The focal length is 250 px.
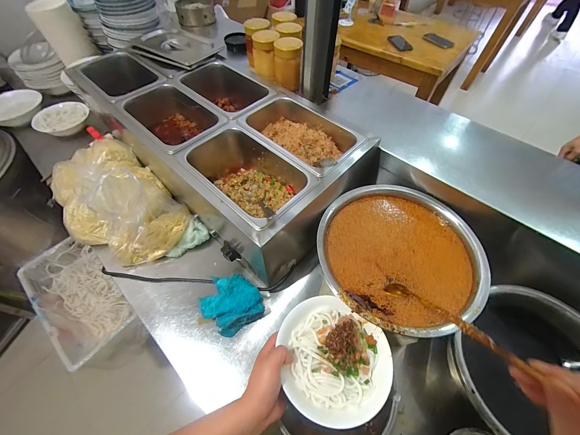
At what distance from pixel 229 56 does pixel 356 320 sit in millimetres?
883

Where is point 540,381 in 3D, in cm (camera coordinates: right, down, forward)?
(20.6, 13.5, 20.7)

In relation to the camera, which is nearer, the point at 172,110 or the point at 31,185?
the point at 172,110

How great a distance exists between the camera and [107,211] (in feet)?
1.599

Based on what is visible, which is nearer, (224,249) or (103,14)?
(224,249)

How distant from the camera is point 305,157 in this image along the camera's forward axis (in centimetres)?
55.4

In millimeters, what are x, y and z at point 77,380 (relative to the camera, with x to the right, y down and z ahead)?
(-1012, 779, 1186)

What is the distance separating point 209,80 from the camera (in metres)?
0.736

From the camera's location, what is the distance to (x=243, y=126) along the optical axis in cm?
56.2

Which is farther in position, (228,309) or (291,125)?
(291,125)

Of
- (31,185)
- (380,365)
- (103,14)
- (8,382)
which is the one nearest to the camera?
(380,365)

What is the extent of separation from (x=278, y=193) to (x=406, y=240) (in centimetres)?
28.3

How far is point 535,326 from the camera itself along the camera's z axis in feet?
1.609

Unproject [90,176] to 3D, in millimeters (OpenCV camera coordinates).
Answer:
(-397, -82, 496)

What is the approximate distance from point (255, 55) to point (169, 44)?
32.7 cm

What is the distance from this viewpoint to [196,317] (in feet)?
1.821

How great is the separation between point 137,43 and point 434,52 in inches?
52.93

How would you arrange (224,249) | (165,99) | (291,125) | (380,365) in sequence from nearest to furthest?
(380,365) < (224,249) < (291,125) < (165,99)

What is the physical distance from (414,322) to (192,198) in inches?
22.47

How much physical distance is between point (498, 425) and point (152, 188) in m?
0.780

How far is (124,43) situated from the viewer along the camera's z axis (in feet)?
2.786

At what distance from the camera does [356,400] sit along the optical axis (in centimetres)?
35.8

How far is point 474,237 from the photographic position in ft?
1.623
